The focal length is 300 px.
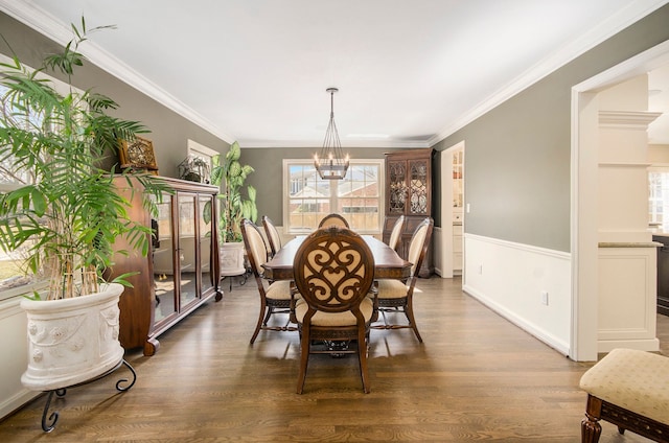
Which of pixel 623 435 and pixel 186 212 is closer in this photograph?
pixel 623 435

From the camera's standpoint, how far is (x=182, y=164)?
3.70 meters

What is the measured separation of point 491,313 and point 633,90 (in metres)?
2.39

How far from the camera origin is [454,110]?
4.01m

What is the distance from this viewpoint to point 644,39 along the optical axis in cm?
181

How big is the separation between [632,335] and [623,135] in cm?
165

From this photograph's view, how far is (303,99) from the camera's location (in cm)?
357

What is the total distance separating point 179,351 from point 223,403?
906mm

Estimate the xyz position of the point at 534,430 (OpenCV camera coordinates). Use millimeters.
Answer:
(1047, 1096, 1582)

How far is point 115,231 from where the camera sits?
1884 mm

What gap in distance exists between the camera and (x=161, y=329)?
8.55 feet

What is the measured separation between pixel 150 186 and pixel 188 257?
1.32 m

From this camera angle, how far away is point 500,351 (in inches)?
96.9

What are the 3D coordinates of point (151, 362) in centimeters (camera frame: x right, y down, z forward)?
(-140, 108, 231)

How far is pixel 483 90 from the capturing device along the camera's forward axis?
3.29 m

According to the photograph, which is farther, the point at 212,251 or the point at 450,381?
the point at 212,251

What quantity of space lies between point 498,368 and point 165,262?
2825 millimetres

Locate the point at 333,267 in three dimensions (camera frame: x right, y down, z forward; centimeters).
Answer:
(0, 28, 182)

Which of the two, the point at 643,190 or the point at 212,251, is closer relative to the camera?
the point at 643,190

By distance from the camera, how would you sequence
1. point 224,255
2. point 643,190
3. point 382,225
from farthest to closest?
point 382,225 > point 224,255 > point 643,190

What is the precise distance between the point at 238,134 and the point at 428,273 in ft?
13.4

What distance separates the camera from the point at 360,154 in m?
5.94

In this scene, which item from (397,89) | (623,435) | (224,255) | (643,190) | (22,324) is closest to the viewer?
(623,435)
